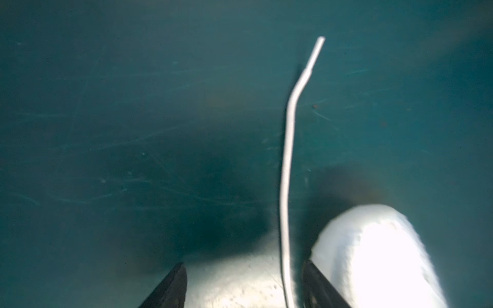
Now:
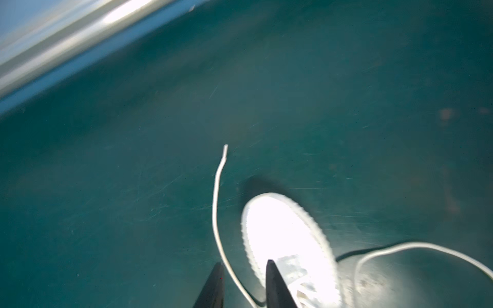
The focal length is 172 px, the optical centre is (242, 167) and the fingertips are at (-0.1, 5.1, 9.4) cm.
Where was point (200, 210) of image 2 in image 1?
[225, 206]
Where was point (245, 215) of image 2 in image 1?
[344, 242]
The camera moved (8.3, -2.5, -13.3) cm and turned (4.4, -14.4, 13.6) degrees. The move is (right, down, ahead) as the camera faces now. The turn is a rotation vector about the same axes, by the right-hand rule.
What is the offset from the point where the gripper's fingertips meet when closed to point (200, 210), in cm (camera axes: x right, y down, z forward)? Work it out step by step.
Same point in image 1: (225, 206)
Lens distortion: small
Without the rotation = (225, 206) rotated by (-4.4, 14.4, -13.6) degrees = (280, 219)
Disparity in x = 280 - 200 = 80 px
Pixels from centre = 280 - 242 = 38 px
Depth = (focal length * move right - pixels from centre * move ahead) / disparity = (172 * 8.3 - 38 * (-13.3)) / 80 = (1427.6 - (-505.4)) / 80 = 1933 / 80 = 24.2 cm
Right of the camera ≈ -5.9 cm
Down from the camera ≈ 5.5 cm
Offset = (right, down, depth) - fingertips = (-5.9, 5.5, 24.2) - (-0.1, 5.1, 9.4) = (-5.8, 0.4, 14.8) cm
Would the fingertips close on that exact spot? no
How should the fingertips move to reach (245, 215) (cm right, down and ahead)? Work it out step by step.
Same point in image 1: (344, 242)
Lens distortion: small
Without the rotation = (344, 242) rotated by (-4.4, 14.4, -13.6) degrees = (443, 239)
Disparity in x = 443 - 245 = 198 px
Pixels from centre = 443 - 242 = 201 px
Depth = (focal length * move right - pixels from centre * move ahead) / disparity = (172 * 8.3 - 201 * (-13.3)) / 198 = (1427.6 - (-2673.3)) / 198 = 4100.9 / 198 = 20.7 cm
Right of the camera ≈ 0.3 cm
Down from the camera ≈ 5.3 cm
Offset = (right, down, depth) - fingertips = (0.3, 5.3, 20.7) - (-0.1, 5.1, 9.4) = (0.4, 0.2, 11.3) cm
Would the fingertips close on that exact spot? no
